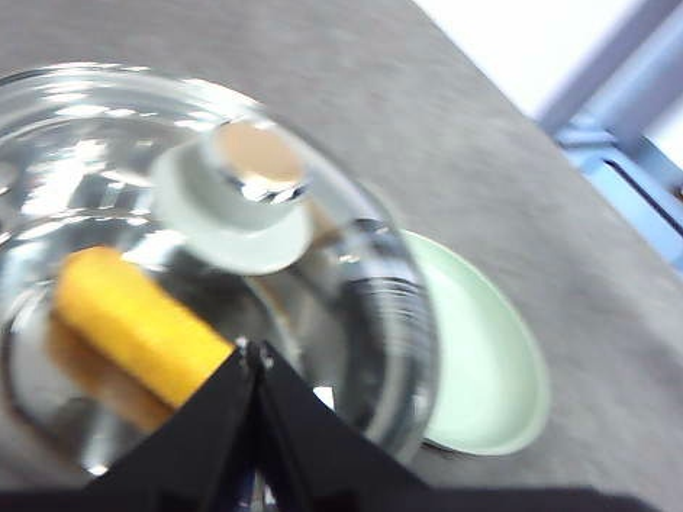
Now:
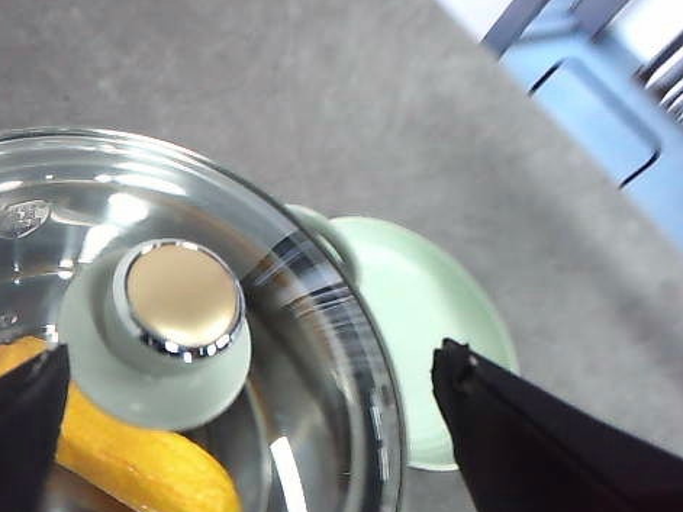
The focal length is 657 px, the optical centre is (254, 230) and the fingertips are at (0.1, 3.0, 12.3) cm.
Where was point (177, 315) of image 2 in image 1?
[253, 169]
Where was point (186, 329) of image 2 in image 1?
[261, 176]
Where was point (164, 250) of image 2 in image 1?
[245, 128]
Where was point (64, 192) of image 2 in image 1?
[158, 135]
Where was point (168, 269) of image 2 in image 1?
[248, 138]
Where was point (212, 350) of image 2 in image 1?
[277, 199]
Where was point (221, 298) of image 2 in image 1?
[288, 164]
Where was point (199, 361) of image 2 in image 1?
[267, 208]
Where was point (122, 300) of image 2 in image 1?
[210, 159]
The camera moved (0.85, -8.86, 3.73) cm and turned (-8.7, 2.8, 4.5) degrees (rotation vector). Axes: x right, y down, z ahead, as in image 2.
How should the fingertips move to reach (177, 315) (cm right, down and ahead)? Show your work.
In image 1: (253, 169)
Lens distortion: small
Corrected for the turn = (253, 169) rotated by (8.7, -2.8, -4.5) degrees = (211, 68)
Parallax in y = 68 - 315 = -247 px
Pixels from centre = 68 - 230 = -162 px
Depth = (focal length * move down - pixels from centre * move ahead) / parallax = (657 * (-8.86) - (-162) * 3.73) / (-247) = (-5821.02 - (-604.26)) / (-247) = -5216.76 / (-247) = 21.1 cm
Right of the camera = (x - centre x) * depth / focal length = (177 - 254) * 21.1 / 657 = -2.5 cm
Down from the camera = (y - centre y) * depth / focal length = (315 - 230) * 21.1 / 657 = 2.7 cm
Offset = (right, down, depth) - fingertips = (-2.5, 2.7, 21.1) - (0.1, 3.0, 12.3) = (-2.6, -0.3, 8.8) cm
If I closed now, would that point be between the fingertips? no
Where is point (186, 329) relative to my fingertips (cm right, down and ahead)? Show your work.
In image 1: (261, 176)
Lens distortion: small
Corrected for the turn = (261, 176) rotated by (8.7, -2.8, -4.5) degrees = (220, 74)
Parallax in y = 74 - 329 = -255 px
Pixels from centre = 74 - 230 = -156 px
Depth = (focal length * move down - pixels from centre * move ahead) / parallax = (657 * (-8.86) - (-156) * 3.73) / (-255) = (-5821.02 - (-581.88)) / (-255) = -5239.14 / (-255) = 20.5 cm
Right of the camera = (x - centre x) * depth / focal length = (186 - 254) * 20.5 / 657 = -2.1 cm
Down from the camera = (y - centre y) * depth / focal length = (329 - 230) * 20.5 / 657 = 3.1 cm
Offset = (right, down, depth) - fingertips = (-2.1, 3.1, 20.5) - (0.1, 3.0, 12.3) = (-2.2, 0.1, 8.2) cm
If I closed now, would that point be between the fingertips? no
